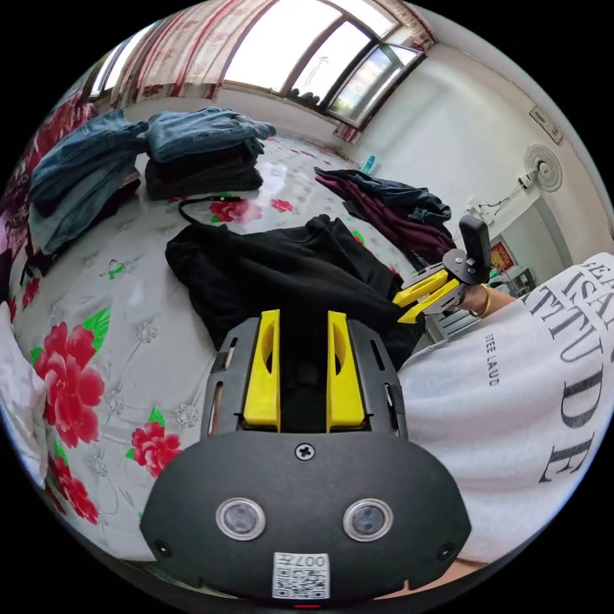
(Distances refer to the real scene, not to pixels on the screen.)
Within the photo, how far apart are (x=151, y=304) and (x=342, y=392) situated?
1.049 ft

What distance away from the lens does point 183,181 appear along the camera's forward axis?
0.330 m

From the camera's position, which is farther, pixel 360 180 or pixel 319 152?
pixel 319 152

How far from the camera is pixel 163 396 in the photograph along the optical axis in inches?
7.25

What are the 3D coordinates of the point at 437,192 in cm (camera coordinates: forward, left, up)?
(134.3, -136.5, 127.3)

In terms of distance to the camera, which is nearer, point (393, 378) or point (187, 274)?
point (393, 378)

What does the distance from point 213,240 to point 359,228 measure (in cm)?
60.8

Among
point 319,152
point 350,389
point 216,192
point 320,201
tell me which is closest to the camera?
point 350,389

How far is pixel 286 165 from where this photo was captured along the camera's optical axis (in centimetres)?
76.1

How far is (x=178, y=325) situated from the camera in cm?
24.0

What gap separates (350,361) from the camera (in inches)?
3.33

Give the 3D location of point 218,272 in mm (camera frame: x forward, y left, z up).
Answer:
(266, 146, 66)

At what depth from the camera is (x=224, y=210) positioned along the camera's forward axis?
0.404 m

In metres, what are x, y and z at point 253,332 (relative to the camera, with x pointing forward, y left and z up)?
(0.097, 0.031, -0.011)

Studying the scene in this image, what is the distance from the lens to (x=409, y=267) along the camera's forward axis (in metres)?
0.732

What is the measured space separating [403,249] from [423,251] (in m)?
0.098

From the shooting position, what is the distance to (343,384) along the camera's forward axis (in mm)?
74

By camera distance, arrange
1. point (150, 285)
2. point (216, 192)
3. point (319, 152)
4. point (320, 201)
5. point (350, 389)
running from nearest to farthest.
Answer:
point (350, 389)
point (150, 285)
point (216, 192)
point (320, 201)
point (319, 152)

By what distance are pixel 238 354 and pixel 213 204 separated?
0.492 m

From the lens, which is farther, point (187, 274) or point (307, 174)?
point (307, 174)

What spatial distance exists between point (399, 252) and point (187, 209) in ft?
2.759

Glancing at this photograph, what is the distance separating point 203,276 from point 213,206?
10.95 inches

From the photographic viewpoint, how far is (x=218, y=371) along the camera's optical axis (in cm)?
7.6
